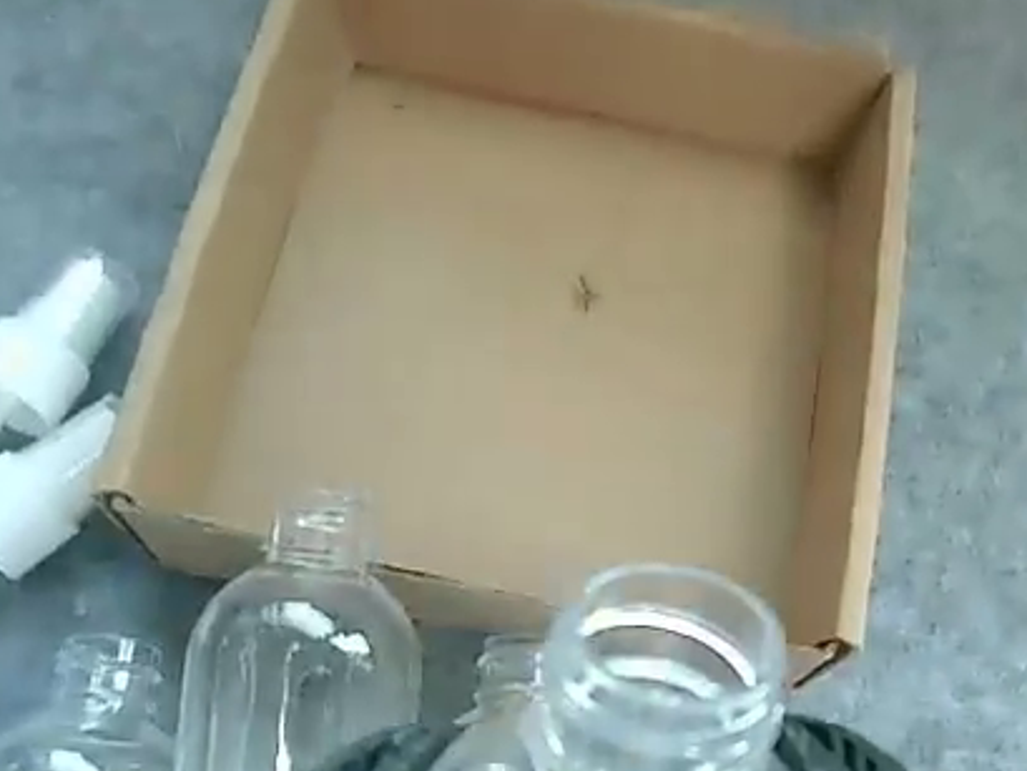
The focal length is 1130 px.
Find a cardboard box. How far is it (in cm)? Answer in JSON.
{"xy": [227, 297], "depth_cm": 25.4}
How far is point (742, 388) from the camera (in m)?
0.290
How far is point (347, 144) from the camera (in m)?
0.298
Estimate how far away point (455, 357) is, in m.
0.281
